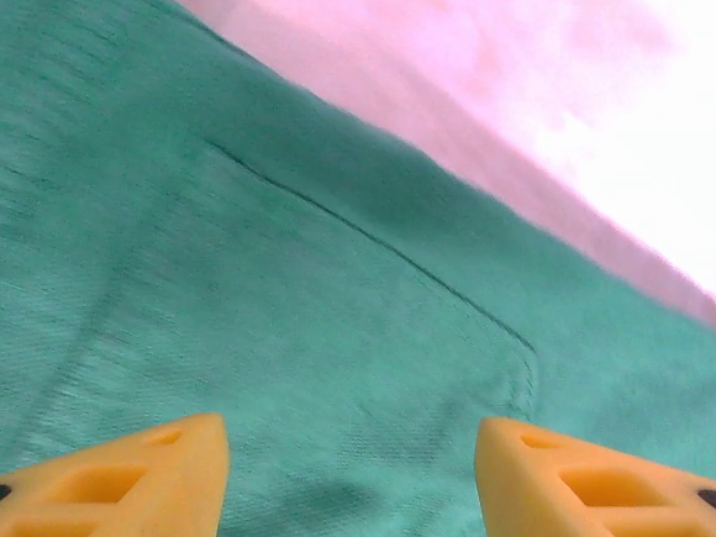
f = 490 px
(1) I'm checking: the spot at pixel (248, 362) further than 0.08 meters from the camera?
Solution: yes
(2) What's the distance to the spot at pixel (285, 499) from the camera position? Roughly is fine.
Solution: 0.15 meters
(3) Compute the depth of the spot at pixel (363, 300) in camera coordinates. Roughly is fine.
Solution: 0.15 meters
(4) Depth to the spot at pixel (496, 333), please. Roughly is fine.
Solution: 0.16 meters
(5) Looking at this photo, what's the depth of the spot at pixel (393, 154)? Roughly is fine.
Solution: 0.14 meters
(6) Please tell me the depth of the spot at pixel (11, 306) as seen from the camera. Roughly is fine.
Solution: 0.12 meters
